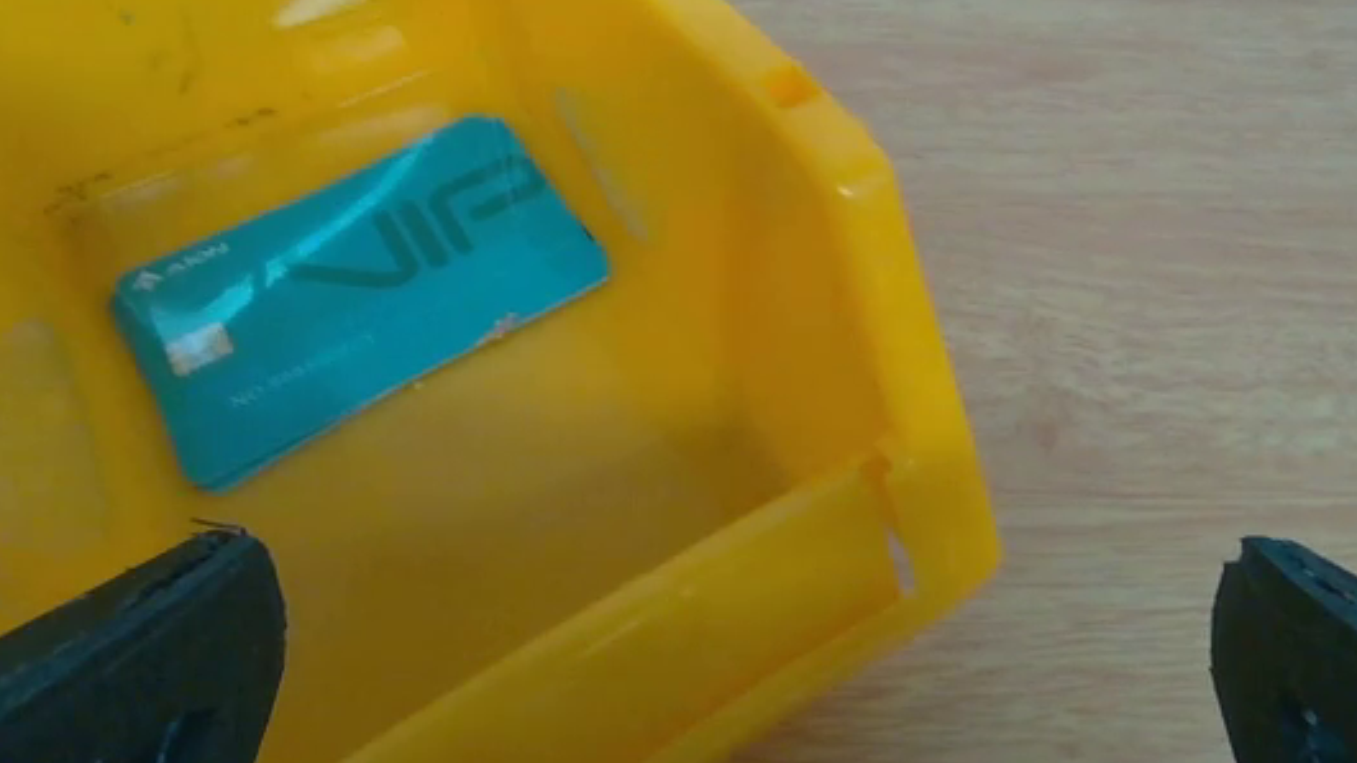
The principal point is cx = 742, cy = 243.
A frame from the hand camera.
What are the coordinates, in cm, of the teal card in a camera-centered frame with axes x right, y down, z forward?
[-7.7, 1.1, 19.9]

